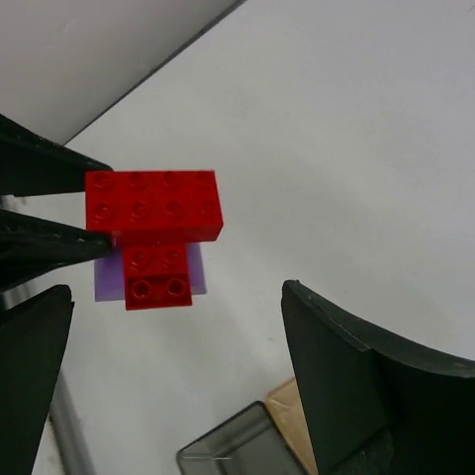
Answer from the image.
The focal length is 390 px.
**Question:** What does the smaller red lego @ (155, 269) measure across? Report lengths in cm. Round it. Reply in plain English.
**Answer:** The width of the smaller red lego @ (155, 269) is 3 centimetres.

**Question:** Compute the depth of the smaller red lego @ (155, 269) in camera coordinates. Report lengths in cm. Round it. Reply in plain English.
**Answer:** The camera depth at the smaller red lego @ (155, 269) is 19 centimetres.

